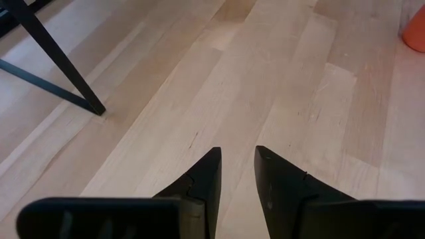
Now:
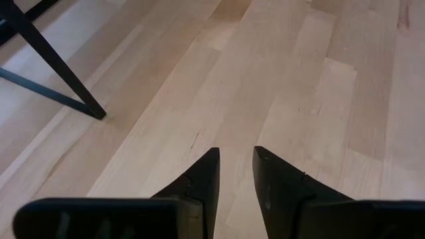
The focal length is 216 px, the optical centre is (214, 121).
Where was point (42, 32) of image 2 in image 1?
[44, 24]
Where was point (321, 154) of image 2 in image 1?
[318, 158]
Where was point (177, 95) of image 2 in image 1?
[178, 93]
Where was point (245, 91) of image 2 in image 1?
[245, 92]
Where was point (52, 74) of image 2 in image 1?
[53, 67]
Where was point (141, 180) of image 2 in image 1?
[138, 178]
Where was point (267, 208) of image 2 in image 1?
on the gripper
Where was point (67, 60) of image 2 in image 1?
[68, 54]
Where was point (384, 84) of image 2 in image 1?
[383, 91]
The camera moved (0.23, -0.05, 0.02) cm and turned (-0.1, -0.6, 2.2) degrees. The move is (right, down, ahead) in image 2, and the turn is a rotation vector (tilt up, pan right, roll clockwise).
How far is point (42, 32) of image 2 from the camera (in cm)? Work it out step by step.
Match in image 1: (44, 24)
Lens distortion: small
Corrected for the turn = (44, 24) rotated by (0.1, 0.6, -2.2) degrees = (44, 31)
Shift in x = 44 − 42 = 2 px, too small to triangulate
Estimated depth ≈ 32.4 cm
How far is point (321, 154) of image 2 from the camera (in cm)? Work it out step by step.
Match in image 1: (318, 158)
Lens distortion: small
Corrected for the turn = (318, 158) rotated by (0.1, 0.6, -2.2) degrees = (322, 154)
Shift in x = 322 − 321 = 1 px, too small to triangulate
Estimated depth ≈ 25.3 cm
